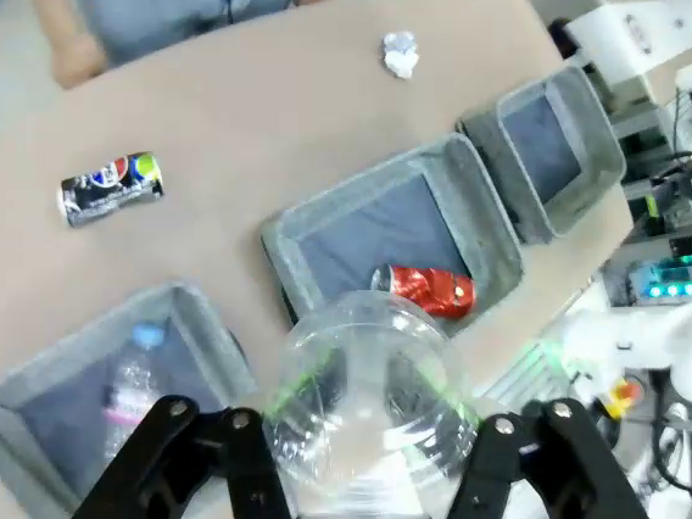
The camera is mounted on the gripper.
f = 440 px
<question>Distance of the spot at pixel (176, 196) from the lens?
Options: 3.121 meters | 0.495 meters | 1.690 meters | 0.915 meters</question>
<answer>0.495 meters</answer>
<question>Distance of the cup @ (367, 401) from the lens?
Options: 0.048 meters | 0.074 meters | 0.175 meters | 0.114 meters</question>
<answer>0.114 meters</answer>
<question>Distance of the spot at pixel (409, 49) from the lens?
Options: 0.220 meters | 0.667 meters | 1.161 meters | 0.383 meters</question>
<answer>0.667 meters</answer>
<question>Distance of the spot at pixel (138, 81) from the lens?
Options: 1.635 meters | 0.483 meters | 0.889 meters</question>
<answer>0.483 meters</answer>
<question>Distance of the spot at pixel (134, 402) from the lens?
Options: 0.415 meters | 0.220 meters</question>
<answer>0.415 meters</answer>
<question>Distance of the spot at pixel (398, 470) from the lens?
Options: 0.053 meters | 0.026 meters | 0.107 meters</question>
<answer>0.107 meters</answer>
